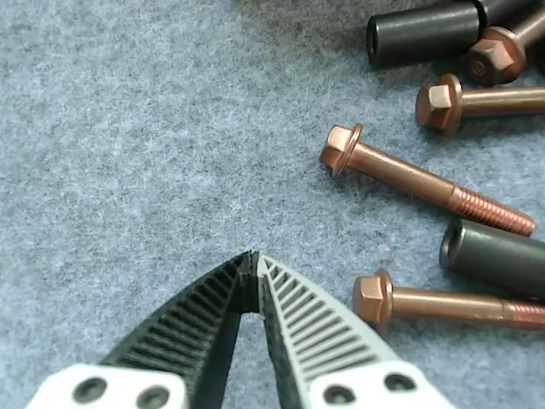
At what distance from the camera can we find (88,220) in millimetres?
141

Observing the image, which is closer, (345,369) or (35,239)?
(345,369)

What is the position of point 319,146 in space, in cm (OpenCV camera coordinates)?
(1.7, -2.0, 13.6)

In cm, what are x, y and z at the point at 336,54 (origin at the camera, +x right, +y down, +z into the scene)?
(2.4, -5.4, 14.0)

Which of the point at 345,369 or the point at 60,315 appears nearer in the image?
the point at 345,369

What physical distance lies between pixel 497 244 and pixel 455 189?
0.020 meters

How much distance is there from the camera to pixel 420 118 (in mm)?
129

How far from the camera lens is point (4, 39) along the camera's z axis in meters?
0.156

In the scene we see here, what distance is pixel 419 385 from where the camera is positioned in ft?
0.235

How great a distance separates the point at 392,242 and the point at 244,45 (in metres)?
0.089

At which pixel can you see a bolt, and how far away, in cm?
[409,178], 12.3 cm

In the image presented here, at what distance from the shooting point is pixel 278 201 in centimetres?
13.5

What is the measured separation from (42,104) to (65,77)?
0.014 m

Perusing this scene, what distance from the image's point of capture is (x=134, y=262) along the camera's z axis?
0.137 meters

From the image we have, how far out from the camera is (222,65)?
0.143 metres

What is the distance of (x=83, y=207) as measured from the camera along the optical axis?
14.2cm

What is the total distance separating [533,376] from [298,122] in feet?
0.365
